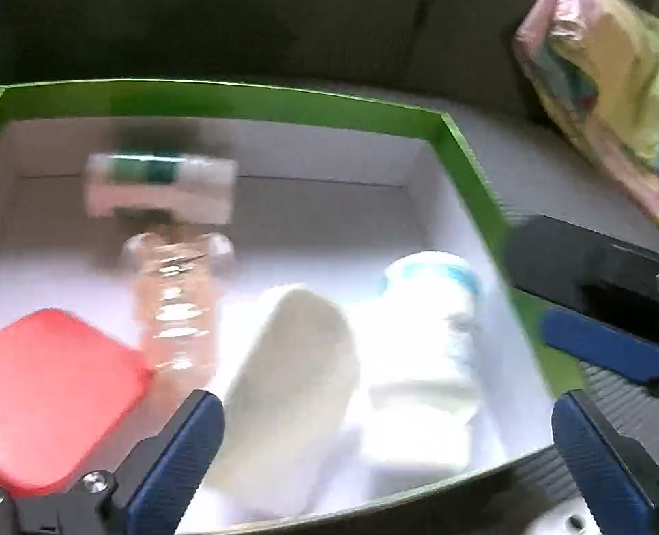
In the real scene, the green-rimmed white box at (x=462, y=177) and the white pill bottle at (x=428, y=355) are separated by 0.120 m, point to point.
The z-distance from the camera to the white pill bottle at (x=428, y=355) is 0.165 m.
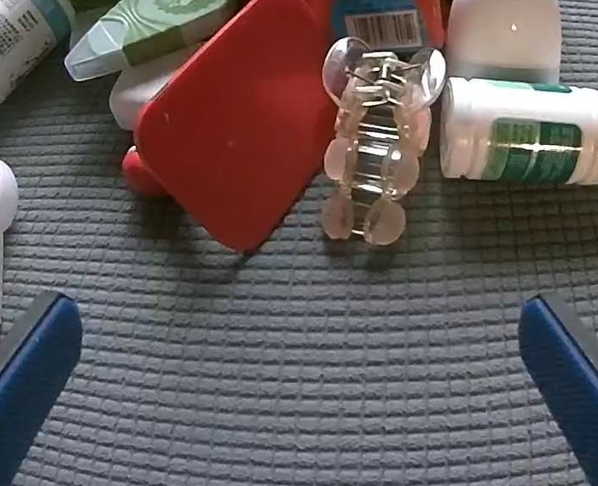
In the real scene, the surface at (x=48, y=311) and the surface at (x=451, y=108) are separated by 0.145 m, point to point.
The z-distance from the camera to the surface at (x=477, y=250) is 0.193 m.
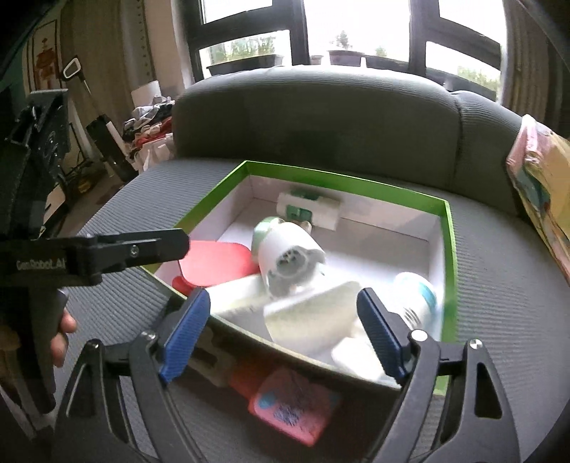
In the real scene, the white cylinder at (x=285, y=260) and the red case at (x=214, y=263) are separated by 0.080 m, point to point.
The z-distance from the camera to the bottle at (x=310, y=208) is 0.266 m.
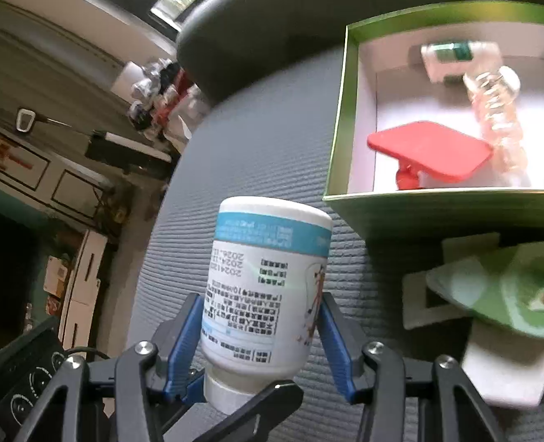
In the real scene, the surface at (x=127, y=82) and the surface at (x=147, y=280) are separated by 0.922 m, point to point.
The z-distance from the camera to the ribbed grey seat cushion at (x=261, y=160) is 0.303 m.
